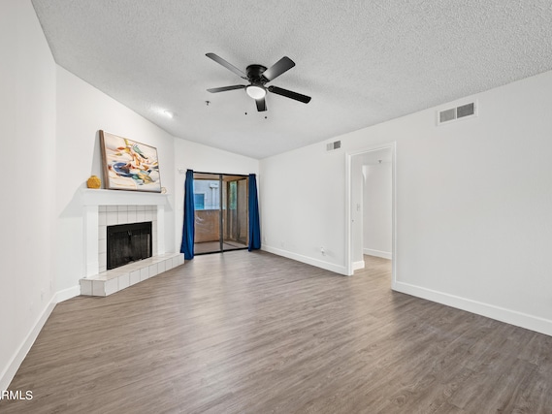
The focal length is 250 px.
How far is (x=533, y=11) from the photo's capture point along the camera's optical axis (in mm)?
1820

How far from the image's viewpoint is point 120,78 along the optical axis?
3431 millimetres

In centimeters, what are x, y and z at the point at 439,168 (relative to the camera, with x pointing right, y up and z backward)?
(220, 52, -332)

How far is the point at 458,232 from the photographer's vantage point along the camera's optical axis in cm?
315

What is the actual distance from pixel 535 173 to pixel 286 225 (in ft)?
14.7

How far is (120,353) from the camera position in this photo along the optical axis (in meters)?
2.16

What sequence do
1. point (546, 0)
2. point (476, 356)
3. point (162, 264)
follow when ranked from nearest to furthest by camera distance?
point (546, 0) < point (476, 356) < point (162, 264)

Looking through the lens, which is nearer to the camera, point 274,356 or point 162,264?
point 274,356

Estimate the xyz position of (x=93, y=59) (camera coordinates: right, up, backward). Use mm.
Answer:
(-2302, 1859, -3062)

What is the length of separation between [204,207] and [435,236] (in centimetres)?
544

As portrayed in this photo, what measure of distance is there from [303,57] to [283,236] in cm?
444

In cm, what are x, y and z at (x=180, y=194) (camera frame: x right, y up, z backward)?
(-237, 31, -606)

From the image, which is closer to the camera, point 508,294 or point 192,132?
point 508,294

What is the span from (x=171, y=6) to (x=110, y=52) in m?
1.32

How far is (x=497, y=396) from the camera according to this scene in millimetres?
1714

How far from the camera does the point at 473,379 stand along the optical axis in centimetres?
187

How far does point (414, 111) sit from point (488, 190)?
1435 mm

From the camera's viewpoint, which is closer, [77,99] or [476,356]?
[476,356]

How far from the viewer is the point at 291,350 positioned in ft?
7.24

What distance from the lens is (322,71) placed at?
9.14ft

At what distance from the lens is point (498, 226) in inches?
112

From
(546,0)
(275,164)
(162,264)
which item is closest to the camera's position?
(546,0)

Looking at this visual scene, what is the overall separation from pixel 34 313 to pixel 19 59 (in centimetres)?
235
